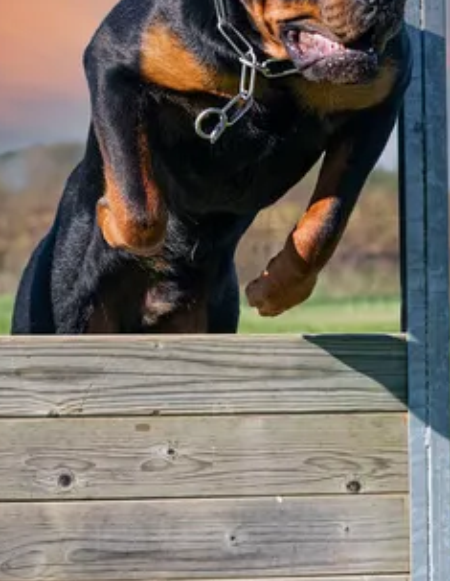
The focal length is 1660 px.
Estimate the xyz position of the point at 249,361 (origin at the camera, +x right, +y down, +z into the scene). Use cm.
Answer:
(6, 18, 420)

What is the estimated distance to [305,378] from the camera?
4239mm

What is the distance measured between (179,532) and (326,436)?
449 mm

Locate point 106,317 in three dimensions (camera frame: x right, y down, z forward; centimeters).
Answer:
(-36, 8, 510)

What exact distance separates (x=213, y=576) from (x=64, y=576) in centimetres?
37

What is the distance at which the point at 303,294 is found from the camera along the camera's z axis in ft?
14.1

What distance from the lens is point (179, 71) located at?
14.0ft

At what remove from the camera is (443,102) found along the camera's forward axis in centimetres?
441

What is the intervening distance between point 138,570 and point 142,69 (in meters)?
1.28

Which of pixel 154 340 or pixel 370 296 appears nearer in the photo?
pixel 154 340

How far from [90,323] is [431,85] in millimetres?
1351

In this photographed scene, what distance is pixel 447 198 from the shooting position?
172 inches

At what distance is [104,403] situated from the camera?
412 cm

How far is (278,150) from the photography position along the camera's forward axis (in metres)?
4.41

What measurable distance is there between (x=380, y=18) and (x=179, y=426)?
1.12 m

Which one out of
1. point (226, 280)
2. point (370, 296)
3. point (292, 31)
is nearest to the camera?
point (292, 31)

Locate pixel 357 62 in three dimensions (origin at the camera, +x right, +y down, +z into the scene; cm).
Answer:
(32, -55, 396)

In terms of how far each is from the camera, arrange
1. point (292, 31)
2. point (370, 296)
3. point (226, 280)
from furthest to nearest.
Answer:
point (370, 296) → point (226, 280) → point (292, 31)

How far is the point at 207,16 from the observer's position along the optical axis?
13.7ft

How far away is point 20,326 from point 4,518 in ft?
4.48

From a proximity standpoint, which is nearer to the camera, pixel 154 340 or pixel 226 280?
pixel 154 340

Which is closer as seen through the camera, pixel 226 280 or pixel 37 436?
pixel 37 436

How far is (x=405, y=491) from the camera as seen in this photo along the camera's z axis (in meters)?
4.29
